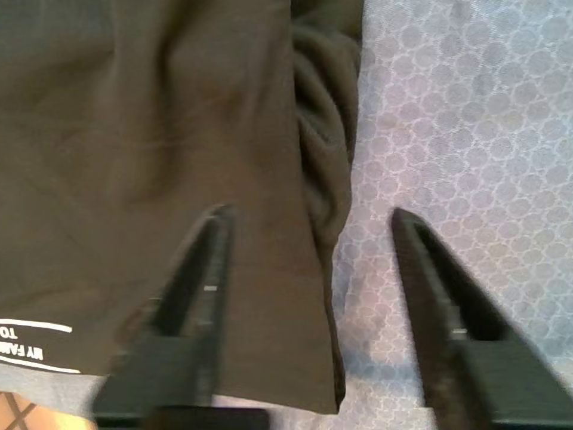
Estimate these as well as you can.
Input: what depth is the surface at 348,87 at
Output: 13.9 cm, roughly.
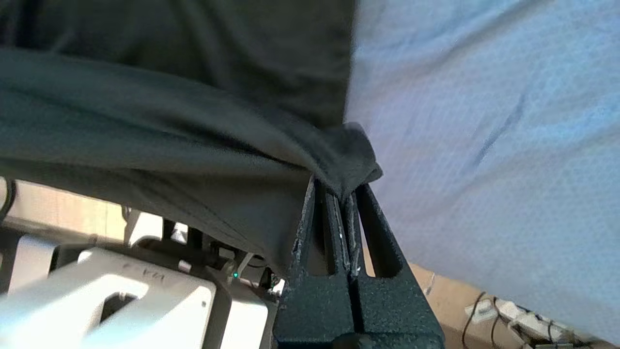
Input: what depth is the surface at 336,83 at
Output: 26.5 cm, roughly.
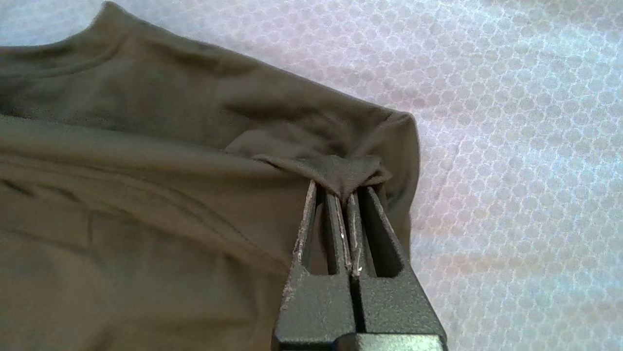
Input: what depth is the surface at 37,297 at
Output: 16.7 cm, roughly.
